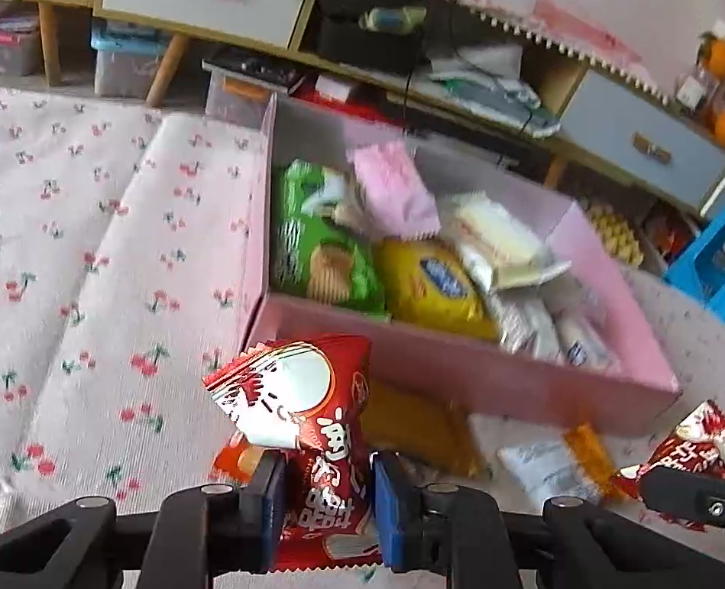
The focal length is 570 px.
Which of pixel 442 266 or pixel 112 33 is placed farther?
pixel 112 33

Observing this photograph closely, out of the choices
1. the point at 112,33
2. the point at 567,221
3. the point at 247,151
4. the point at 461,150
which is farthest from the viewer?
the point at 461,150

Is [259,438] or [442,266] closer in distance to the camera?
[259,438]

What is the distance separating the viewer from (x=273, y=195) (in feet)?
0.94

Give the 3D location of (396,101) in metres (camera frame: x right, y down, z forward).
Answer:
(0.067, -0.370, 1.053)

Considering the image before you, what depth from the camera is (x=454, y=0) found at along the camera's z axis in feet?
3.04

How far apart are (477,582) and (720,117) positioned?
1432mm

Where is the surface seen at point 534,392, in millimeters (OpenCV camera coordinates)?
(87, 48, 274)

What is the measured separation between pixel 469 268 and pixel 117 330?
0.19m

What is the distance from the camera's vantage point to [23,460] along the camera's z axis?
0.577ft

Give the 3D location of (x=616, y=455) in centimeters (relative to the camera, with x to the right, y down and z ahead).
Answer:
(15.2, 9.3, 30.5)

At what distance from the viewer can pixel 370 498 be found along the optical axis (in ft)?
0.45

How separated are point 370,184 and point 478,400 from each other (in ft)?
0.45

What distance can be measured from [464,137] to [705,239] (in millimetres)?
599

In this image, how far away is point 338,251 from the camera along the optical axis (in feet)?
0.86

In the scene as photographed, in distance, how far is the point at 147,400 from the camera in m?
0.22

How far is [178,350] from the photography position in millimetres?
241

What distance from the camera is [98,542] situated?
3.08 inches

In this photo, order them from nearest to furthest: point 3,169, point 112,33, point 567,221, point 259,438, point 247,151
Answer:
point 259,438 < point 3,169 < point 247,151 < point 567,221 < point 112,33

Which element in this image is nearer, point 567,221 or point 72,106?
point 72,106

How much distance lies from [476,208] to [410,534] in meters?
0.29

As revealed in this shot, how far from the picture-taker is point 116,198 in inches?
11.81

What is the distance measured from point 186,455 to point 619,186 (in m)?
1.54
